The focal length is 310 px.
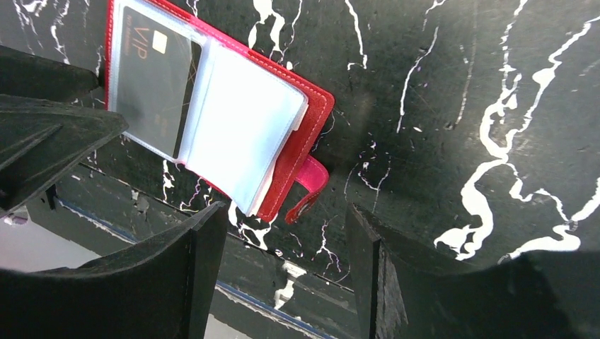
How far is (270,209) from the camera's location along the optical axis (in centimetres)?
21.6

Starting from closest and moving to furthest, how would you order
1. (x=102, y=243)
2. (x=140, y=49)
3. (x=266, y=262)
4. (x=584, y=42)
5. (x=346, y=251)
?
(x=584, y=42)
(x=140, y=49)
(x=346, y=251)
(x=266, y=262)
(x=102, y=243)

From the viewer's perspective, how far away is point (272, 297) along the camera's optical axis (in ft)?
0.893

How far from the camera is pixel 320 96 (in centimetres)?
17.3

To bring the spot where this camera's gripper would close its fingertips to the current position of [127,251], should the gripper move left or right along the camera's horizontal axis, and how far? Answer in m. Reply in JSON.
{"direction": "left", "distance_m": 0.042}

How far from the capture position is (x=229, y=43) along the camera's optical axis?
179mm

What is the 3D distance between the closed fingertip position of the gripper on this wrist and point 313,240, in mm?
84

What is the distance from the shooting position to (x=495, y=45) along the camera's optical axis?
0.449 ft

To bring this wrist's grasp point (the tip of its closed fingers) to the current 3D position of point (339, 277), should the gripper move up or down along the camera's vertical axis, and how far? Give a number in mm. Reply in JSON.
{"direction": "down", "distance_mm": 62}

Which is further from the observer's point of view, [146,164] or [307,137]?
[146,164]

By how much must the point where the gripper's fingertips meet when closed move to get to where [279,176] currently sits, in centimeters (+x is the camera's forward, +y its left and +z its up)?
(5.0, 0.6, 1.5)

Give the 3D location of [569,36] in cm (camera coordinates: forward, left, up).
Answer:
(12.7, -11.2, 5.7)

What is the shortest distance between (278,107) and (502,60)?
112 mm

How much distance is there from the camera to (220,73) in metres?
0.180

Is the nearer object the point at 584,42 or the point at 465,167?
the point at 584,42

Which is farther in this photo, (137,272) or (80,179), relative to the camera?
(80,179)

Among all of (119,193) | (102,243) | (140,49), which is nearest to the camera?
(140,49)

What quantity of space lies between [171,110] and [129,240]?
0.602 ft

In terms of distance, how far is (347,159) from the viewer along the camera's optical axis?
7.40 inches

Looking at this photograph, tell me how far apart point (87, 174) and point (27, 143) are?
0.490 feet

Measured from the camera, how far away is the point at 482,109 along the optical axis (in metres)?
0.150

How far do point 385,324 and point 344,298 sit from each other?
0.166m

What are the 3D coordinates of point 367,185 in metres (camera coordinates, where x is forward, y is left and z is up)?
(0.190, -0.042, -0.008)

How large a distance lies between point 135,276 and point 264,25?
14.9cm

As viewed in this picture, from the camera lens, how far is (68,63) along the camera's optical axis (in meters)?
0.239

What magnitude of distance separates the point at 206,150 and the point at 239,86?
0.054 meters

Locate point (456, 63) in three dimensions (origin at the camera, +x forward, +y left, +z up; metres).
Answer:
(0.145, -0.075, 0.052)
